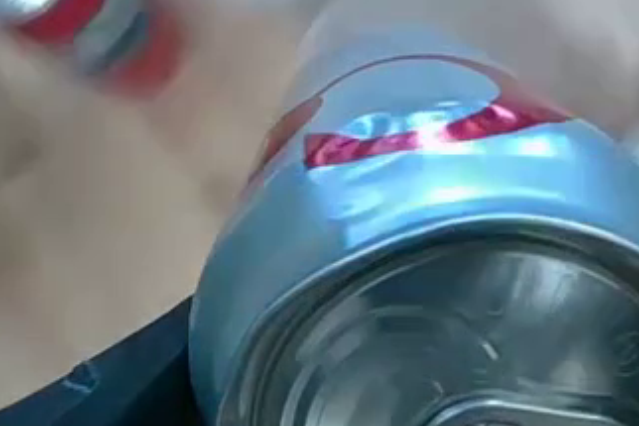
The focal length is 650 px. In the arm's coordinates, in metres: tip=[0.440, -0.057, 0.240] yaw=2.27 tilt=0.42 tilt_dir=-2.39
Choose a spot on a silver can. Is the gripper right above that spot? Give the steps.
Silver can: at (473, 329)
Where the gripper would land: (448, 318)
Error right in the picture ~ 0.000 m
Error up in the picture ~ 0.003 m
Picture right, in the arm's axes = (cos(yaw), sin(yaw)) = (cos(2.27), sin(2.27)) = (-0.644, 0.765)
Picture up, in the arm's axes = (-sin(yaw), cos(yaw)) = (-0.765, -0.644)
Move = error right * picture right + error up * picture up = 0.000 * (-0.644, 0.765) + 0.003 * (-0.765, -0.644) = (-0.002, -0.002) m
Goal = tip + move = (0.440, -0.057) + (-0.002, -0.002) = (0.438, -0.059) m
Distance to move = sqrt((-0.002)**2 + (-0.002)**2) = 0.003 m
Lined up (within 0.02 m)? 0.003 < 0.02, so yes
